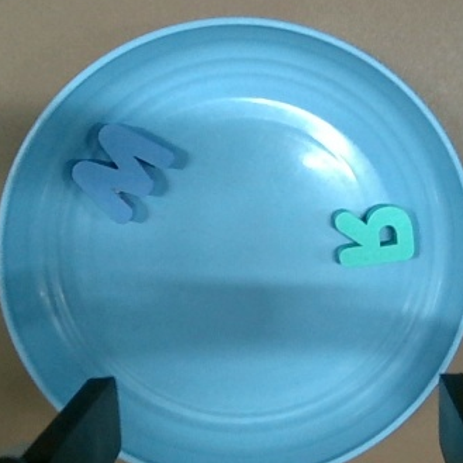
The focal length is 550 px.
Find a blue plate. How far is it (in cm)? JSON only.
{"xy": [266, 276], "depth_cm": 24.6}
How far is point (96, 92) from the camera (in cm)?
21.6
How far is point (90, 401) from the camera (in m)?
0.132
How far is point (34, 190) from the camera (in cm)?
22.0
